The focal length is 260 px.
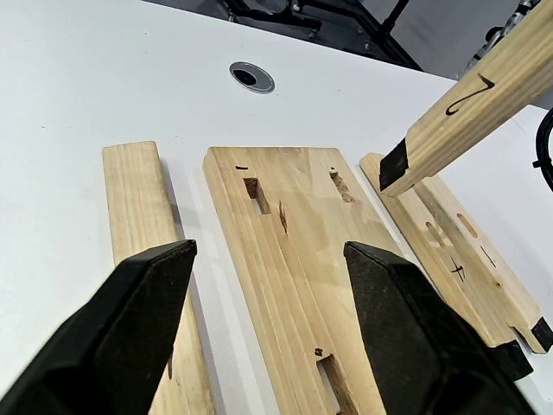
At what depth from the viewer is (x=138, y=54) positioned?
0.909ft

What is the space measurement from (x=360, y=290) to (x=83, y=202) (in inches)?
7.46

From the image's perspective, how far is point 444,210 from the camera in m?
0.293

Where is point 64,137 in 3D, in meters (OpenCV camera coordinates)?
(-0.161, -0.067, 0.199)

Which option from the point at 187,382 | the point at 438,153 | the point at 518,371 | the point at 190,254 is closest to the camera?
the point at 190,254

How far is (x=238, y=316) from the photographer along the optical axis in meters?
0.177

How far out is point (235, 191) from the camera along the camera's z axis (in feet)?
0.650

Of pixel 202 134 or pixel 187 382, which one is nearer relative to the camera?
pixel 187 382

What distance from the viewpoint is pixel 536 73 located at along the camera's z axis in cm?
12.3

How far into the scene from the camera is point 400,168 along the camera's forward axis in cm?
18.3

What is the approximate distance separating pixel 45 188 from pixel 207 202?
0.106 meters

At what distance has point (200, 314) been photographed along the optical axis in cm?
16.9

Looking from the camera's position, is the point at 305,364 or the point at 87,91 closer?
the point at 305,364

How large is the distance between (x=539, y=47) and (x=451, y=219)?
0.648 feet

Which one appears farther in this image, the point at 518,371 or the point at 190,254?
the point at 518,371

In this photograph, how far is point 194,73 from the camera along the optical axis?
29.4 cm

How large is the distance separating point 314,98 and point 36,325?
1.193 feet

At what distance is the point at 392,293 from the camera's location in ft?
0.215

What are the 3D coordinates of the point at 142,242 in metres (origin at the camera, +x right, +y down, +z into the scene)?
(-0.080, 0.010, 0.157)

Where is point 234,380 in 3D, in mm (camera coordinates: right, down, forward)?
(-25, 93, 157)

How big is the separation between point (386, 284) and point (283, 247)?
0.405ft

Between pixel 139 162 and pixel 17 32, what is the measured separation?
203mm

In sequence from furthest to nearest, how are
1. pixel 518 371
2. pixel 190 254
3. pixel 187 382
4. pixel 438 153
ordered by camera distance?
1. pixel 518 371
2. pixel 438 153
3. pixel 187 382
4. pixel 190 254
